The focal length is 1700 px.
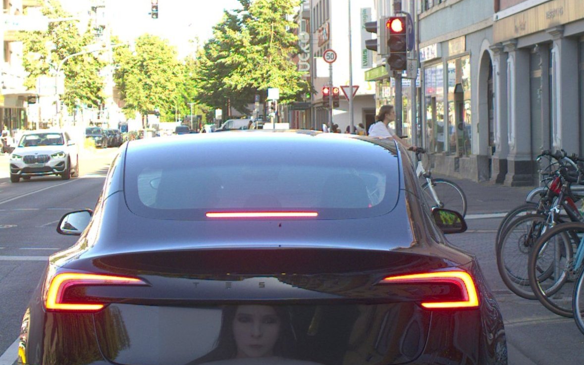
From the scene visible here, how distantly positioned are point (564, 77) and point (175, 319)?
30164mm

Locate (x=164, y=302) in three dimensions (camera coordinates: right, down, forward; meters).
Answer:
(-0.44, 0.41, 5.82)

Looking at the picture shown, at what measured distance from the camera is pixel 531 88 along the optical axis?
3741cm

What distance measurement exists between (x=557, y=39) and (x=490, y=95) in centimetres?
923

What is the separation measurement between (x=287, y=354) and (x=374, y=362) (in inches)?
11.8

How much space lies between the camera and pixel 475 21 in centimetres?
4594

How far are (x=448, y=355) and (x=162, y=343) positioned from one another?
977mm

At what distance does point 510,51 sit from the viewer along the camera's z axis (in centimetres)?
3970

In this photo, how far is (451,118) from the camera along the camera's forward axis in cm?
5135

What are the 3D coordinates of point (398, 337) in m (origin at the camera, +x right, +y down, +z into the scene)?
(0.37, 0.53, 5.88)

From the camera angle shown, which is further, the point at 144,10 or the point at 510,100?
the point at 144,10

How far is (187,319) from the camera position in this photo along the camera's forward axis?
19.0 ft

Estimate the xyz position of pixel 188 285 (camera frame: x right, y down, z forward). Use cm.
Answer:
(-35, 35, 580)

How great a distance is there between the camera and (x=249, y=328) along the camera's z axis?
5.78m

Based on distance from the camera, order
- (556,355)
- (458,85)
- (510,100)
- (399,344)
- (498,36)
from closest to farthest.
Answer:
(399,344), (556,355), (510,100), (498,36), (458,85)

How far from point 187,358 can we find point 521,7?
1325 inches

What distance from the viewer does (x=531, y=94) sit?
37.4 metres

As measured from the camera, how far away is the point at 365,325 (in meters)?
5.82

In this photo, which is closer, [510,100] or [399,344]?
[399,344]

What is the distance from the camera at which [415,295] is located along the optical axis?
231 inches

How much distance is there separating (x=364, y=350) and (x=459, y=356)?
34cm

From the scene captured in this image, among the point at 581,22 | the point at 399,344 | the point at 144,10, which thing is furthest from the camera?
the point at 144,10
